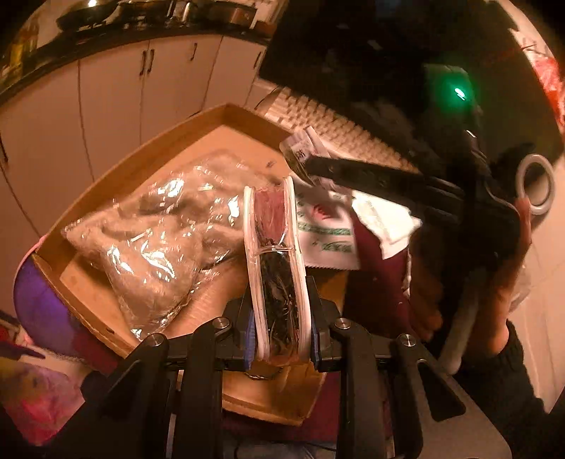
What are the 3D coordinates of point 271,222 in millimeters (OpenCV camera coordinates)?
(-4, -4, 96)

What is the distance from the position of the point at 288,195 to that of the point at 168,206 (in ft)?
0.332

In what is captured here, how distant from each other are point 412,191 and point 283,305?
8.0cm

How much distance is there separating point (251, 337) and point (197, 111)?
1.757m

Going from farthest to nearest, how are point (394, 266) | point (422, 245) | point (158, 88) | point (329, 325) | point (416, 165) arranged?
1. point (158, 88)
2. point (416, 165)
3. point (394, 266)
4. point (422, 245)
5. point (329, 325)

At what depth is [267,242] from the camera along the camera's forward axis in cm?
9.3

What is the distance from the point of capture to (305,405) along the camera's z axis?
97 millimetres

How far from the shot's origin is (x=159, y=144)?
175 mm

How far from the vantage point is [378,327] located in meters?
0.192

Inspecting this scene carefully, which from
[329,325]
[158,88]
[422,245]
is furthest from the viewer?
[158,88]

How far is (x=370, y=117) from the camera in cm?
35.4

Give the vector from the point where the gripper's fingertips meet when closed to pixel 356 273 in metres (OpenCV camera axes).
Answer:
(0.083, 0.009, 0.092)

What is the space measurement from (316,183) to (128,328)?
8.04 inches

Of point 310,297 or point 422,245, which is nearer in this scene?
point 310,297

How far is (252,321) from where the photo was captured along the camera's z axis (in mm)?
84

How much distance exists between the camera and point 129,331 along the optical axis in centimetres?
10.7

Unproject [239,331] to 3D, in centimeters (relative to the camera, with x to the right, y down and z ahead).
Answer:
(-1.5, 3.7, 7.4)

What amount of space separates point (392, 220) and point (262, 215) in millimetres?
262

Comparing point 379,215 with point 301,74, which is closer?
point 379,215

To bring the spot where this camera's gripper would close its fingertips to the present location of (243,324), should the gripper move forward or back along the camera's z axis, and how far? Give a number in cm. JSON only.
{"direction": "back", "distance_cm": 5.3}

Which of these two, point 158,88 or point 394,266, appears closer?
point 394,266

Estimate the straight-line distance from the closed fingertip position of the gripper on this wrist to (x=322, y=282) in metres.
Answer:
0.057

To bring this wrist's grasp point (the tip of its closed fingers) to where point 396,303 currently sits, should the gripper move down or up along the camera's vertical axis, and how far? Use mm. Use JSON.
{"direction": "down", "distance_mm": 49}

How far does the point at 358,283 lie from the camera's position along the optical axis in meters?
0.216

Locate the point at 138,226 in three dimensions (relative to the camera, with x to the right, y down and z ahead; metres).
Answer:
(-0.099, -0.004, 0.131)

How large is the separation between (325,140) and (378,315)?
26.2cm

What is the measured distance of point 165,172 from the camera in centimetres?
19.3
